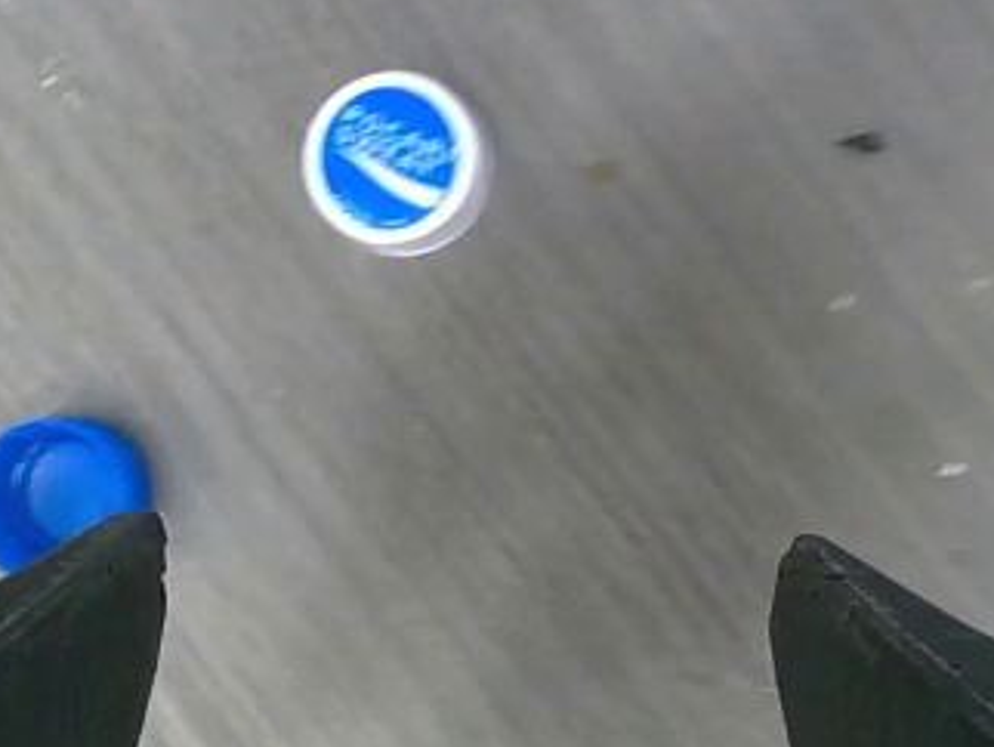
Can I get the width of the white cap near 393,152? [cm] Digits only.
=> 3.0
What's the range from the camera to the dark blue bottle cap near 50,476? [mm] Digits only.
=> 224
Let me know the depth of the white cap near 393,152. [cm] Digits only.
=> 20.4
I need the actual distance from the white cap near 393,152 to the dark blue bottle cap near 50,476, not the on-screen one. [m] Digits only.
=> 0.088
